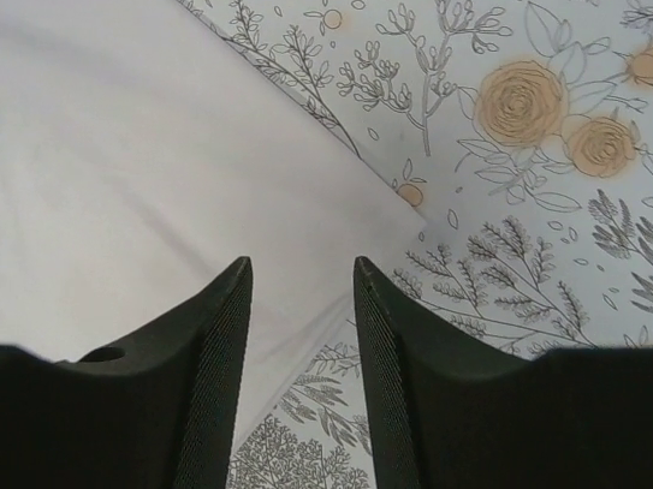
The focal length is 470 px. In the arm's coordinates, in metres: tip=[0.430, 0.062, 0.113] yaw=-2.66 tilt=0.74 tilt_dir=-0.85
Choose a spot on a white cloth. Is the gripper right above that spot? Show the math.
White cloth: at (108, 155)
Going straight down, the gripper lands at: (344, 213)
Gap right in the image ≈ -0.135 m
Gap up in the image ≈ 0.028 m
Image right, in the arm's axes = (cos(yaw), sin(yaw)) = (cos(-2.66), sin(-2.66)) = (-0.886, -0.463)
Image up, in the arm's axes = (-sin(yaw), cos(yaw)) = (0.463, -0.886)
Move = gap right × image right + gap up × image up = -0.135 × (-0.886, -0.463) + 0.028 × (0.463, -0.886) = (0.133, 0.038) m
Goal = tip + move = (0.430, 0.062) + (0.133, 0.038) = (0.563, 0.100) m
Length of the move = √(0.133² + 0.038²) = 0.138 m
Lined up (within 0.02 m)? 0.138 ≥ 0.02, so no
